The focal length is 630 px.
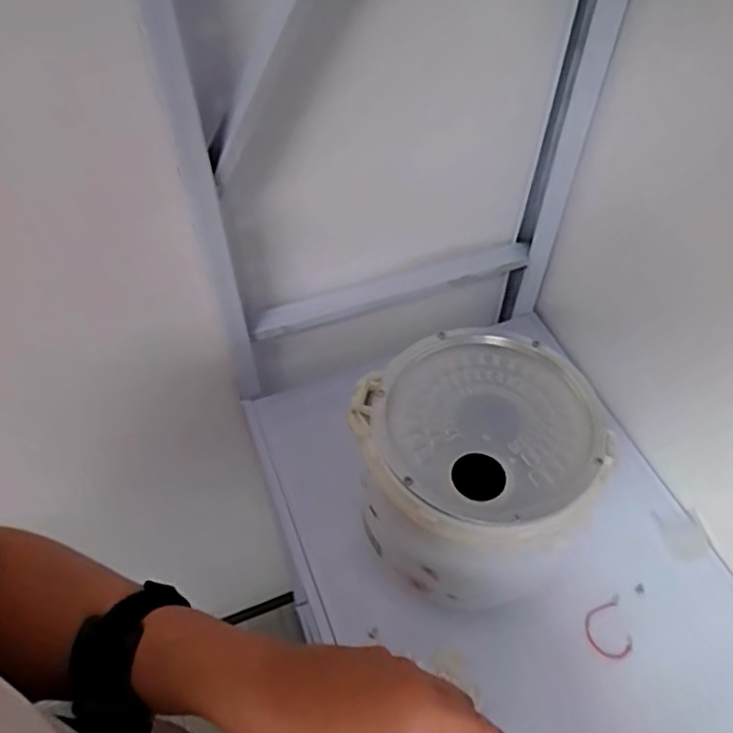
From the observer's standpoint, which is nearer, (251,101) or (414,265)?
(251,101)

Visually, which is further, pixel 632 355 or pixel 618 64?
pixel 632 355

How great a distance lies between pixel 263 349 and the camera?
0.773 meters

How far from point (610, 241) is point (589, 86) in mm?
178

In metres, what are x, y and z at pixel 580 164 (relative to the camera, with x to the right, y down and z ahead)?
(0.232, -0.219, 0.675)

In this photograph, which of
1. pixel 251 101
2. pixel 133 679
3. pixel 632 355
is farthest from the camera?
pixel 632 355

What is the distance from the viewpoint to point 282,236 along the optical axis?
26.88 inches

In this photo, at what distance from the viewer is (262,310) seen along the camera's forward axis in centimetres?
73.3

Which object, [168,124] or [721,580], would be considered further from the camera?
[721,580]

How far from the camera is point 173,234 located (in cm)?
61.2

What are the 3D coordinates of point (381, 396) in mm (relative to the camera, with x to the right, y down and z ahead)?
(13, 25, 534)

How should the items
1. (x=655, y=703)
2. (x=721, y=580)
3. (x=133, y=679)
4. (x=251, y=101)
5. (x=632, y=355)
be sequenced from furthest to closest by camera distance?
(x=632, y=355), (x=721, y=580), (x=655, y=703), (x=251, y=101), (x=133, y=679)

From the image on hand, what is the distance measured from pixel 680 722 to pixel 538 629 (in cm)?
13.9

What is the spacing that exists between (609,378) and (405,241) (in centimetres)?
31.2

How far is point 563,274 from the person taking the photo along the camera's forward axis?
77.8 cm

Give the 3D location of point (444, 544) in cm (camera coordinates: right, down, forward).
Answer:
(6.0, 13.7, 48.2)

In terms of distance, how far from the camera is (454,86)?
2.009 ft

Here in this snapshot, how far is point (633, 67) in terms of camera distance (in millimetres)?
595

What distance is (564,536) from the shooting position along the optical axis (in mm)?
481

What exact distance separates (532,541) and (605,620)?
196 millimetres

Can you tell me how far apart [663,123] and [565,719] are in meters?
0.577

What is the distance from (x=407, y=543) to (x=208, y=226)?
0.357m

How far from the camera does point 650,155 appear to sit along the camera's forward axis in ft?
2.123
